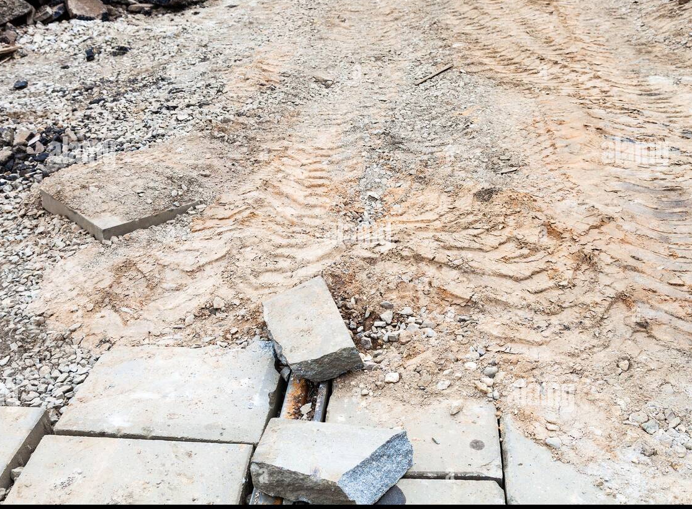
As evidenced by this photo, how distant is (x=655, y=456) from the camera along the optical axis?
268 cm

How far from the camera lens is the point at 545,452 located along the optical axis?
9.01 ft

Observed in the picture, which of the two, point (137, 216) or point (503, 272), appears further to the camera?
point (137, 216)

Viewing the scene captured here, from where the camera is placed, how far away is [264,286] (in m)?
3.97

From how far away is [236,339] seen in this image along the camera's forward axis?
3638 mm

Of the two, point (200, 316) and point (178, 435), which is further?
point (200, 316)

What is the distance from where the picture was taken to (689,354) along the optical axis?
10.4ft

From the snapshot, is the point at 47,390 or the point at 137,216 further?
the point at 137,216

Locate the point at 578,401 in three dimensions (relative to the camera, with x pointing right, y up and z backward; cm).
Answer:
(124, -79, -297)

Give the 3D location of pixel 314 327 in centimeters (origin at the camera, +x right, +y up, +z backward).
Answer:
(-19, -43, -334)

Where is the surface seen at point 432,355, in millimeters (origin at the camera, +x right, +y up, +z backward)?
(518, -604, -3325)

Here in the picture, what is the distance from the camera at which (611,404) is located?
2946 millimetres

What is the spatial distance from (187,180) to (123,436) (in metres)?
2.63

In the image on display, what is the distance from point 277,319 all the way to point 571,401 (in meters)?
1.74

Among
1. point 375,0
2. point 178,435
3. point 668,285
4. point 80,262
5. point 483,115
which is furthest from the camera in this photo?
point 375,0

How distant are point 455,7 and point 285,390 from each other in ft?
22.0

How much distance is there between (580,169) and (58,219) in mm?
4383

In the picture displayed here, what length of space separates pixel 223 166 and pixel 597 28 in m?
5.08

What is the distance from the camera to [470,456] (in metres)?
2.76

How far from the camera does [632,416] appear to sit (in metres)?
2.88

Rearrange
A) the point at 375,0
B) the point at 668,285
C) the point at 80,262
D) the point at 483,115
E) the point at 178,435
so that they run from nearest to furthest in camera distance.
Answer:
the point at 178,435 < the point at 668,285 < the point at 80,262 < the point at 483,115 < the point at 375,0

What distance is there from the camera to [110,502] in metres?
2.67

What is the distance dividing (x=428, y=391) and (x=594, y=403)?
34.7 inches
